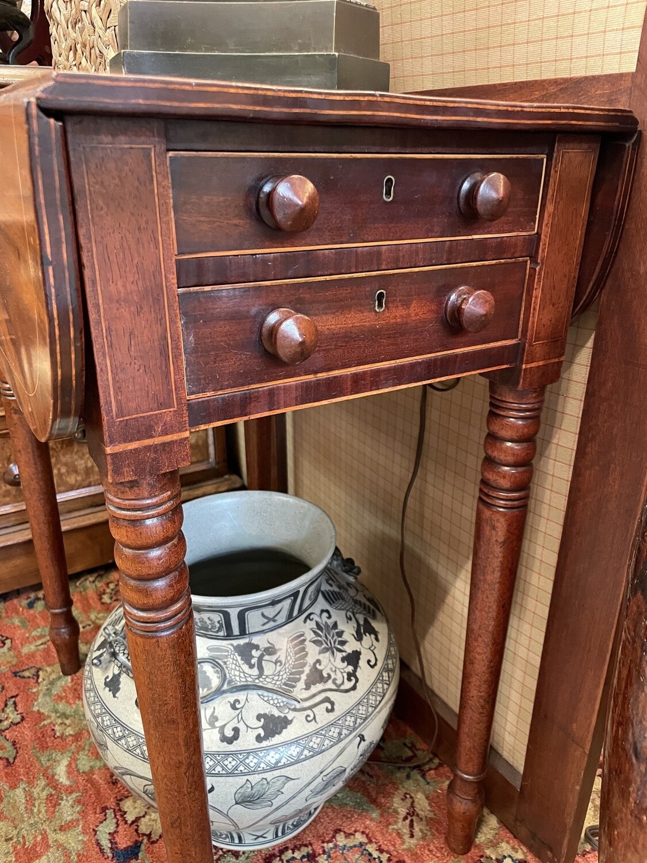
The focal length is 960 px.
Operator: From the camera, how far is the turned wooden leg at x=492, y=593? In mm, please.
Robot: Estimated at 1078 millimetres.
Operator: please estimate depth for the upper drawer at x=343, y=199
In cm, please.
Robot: About 80.9 centimetres from the camera.
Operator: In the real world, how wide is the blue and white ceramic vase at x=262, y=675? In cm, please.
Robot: Maybe 34.9 centimetres.
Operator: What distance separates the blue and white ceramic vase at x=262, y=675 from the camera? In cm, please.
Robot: Maybe 109.2 centimetres.
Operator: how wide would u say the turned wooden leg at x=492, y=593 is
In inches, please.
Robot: It measures about 1.7 inches.
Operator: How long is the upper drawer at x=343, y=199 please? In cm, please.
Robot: It's 30.8 centimetres long.
